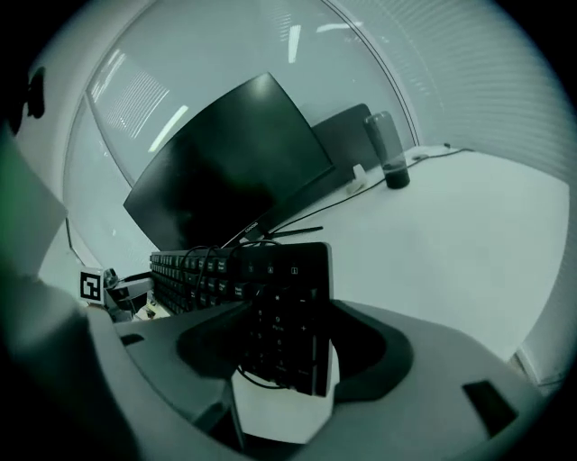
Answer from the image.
Operator: Would you say the spot at pixel <404, 204> lies more than 140 mm from where the camera is?
Robot: Yes
Operator: What depth would a depth sensor at the camera report for the spot at pixel <366, 159>?
Robot: Approximately 438 mm
Operator: How far would I have to move to get from the spot at pixel <265, 192> to the spot at pixel <261, 154> in a straight line?
Robot: Approximately 103 mm
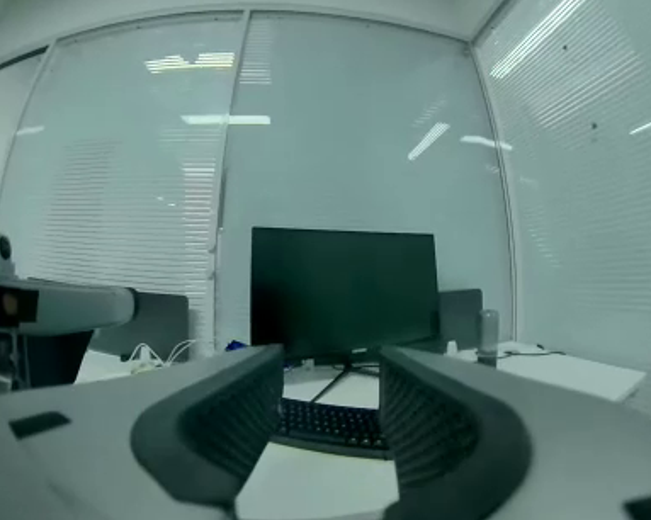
Operator: Would you say the keyboard near <330, 423> lies more than 1000 mm from where the camera is?
Robot: No
Operator: What depth would a depth sensor at the camera report for the spot at pixel <488, 186>?
Robot: Approximately 1045 mm
Operator: How far would I have to move to get from the spot at pixel <408, 172> to the keyboard near <330, 423> in a straight line?
Robot: Approximately 917 mm
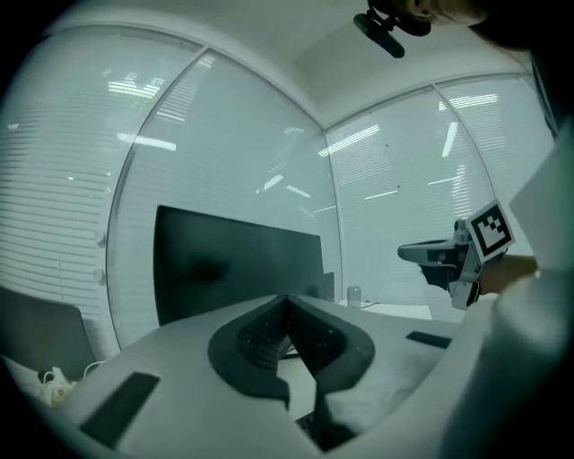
Operator: Would you say the spot at pixel <189, 282> lies more than 310 mm from where the camera is?
Robot: No
Operator: What depth would a depth sensor at the camera report for the monitor near <238, 264>?
Robot: Approximately 251 mm
Operator: How far would I have to move to get from the monitor near <238, 264> to the spot at pixel <286, 270> in a straight line?
Robot: Approximately 167 mm
